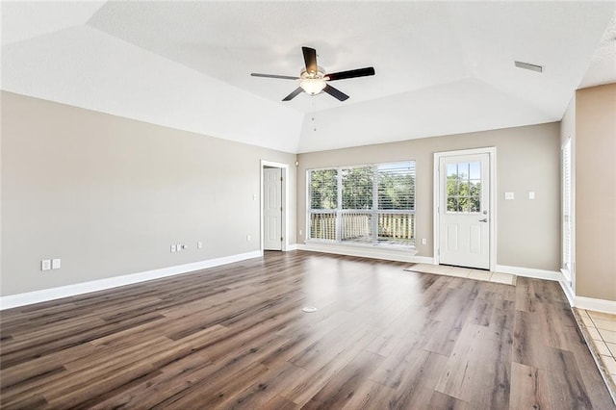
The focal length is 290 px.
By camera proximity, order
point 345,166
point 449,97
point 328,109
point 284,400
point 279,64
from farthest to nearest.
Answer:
point 345,166 → point 328,109 → point 449,97 → point 279,64 → point 284,400

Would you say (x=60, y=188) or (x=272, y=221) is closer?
(x=60, y=188)

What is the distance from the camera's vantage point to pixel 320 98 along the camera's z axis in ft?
17.6

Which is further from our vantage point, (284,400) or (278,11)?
(278,11)

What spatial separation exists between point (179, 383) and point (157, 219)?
354cm

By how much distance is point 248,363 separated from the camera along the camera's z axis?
229cm

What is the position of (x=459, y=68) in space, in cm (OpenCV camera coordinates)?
(207, -186, 401)

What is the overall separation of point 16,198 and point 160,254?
2.00 meters

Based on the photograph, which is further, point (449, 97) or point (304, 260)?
point (304, 260)

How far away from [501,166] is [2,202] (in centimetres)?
728

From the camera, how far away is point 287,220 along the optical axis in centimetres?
777

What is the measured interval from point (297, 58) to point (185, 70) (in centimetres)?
167

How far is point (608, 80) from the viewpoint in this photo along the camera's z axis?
10.6 ft

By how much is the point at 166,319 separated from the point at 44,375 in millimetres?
1124

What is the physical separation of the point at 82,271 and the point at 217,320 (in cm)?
242

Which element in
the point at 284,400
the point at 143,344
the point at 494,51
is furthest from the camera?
the point at 494,51

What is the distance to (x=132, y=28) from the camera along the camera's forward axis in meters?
3.12

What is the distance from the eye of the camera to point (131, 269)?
15.3 feet

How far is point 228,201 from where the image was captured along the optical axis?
6215 mm

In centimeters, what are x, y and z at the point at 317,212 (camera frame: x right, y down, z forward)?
(24, 19, 782)

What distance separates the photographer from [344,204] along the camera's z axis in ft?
24.2

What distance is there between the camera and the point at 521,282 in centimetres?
460

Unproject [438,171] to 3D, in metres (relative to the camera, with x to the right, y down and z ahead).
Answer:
(2.61, -0.66, 5.87)
